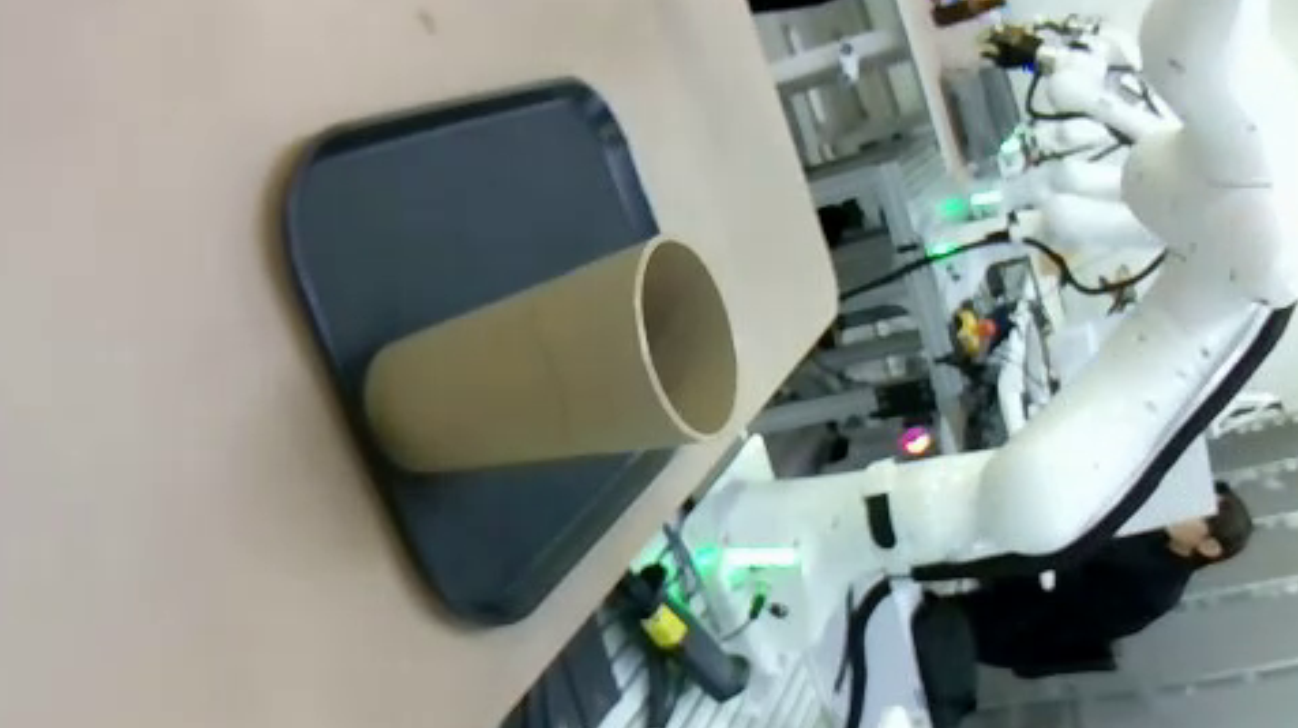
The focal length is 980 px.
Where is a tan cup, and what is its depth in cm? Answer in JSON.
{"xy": [606, 358], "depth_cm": 35.8}
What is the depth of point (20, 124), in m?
0.27
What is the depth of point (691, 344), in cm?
41.5
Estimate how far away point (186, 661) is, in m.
0.33
